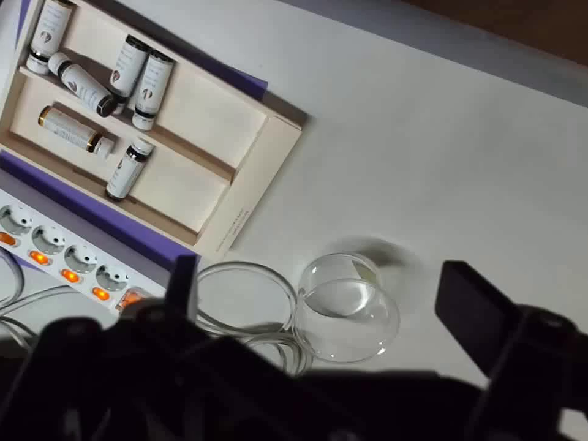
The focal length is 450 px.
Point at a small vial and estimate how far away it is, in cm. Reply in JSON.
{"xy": [134, 160], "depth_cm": 48.7}
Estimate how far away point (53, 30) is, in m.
0.437
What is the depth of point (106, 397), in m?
0.113
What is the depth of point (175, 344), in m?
0.103
